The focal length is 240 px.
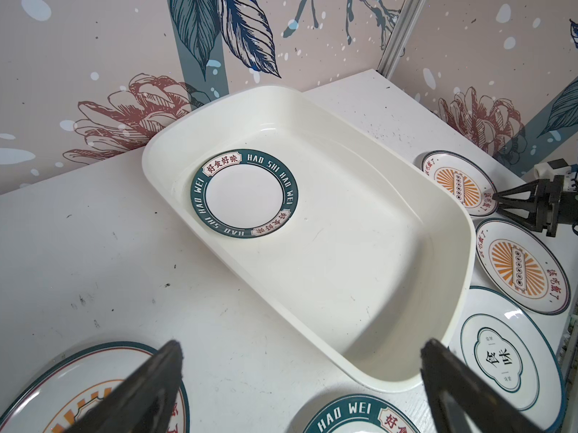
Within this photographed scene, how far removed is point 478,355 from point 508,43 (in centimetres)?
65.2

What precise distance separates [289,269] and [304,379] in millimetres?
136

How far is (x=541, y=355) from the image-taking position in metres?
0.360

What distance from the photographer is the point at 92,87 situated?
37.9 centimetres

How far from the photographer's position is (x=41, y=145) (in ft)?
1.270

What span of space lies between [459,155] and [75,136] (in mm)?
789

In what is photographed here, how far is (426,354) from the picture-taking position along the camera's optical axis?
90 mm

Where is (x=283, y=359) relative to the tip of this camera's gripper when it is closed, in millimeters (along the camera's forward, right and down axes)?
(225, -10, 125)

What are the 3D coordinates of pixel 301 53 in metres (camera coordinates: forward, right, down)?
(0.579, 0.031, -0.366)

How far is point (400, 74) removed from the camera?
30.79 inches

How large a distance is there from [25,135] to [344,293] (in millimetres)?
512

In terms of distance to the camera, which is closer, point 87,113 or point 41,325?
point 41,325

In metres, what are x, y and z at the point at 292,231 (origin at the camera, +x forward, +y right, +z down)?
(0.412, 0.007, 0.023)

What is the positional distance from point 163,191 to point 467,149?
0.716 metres

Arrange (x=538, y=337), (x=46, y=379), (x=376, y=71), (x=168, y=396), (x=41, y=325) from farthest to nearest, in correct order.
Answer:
(x=376, y=71), (x=538, y=337), (x=41, y=325), (x=46, y=379), (x=168, y=396)

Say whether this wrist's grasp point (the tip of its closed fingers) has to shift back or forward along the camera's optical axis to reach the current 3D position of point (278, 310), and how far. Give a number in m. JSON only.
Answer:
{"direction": "forward", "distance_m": 0.168}

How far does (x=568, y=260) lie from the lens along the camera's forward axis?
0.477 meters

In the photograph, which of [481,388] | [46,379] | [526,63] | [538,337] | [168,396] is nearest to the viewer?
[481,388]

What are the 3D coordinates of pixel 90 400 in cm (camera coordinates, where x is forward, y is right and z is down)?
(27.8, -21.4, 18.6)

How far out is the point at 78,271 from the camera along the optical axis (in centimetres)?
34.3

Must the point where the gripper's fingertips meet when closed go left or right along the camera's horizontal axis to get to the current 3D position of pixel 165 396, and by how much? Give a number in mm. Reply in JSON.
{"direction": "left", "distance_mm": 46}

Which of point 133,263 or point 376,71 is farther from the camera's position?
point 376,71

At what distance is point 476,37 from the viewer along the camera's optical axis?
58.4cm

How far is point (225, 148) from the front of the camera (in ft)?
1.558

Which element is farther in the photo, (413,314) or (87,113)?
(87,113)

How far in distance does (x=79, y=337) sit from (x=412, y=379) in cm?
38.2

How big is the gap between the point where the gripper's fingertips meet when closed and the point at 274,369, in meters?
0.256
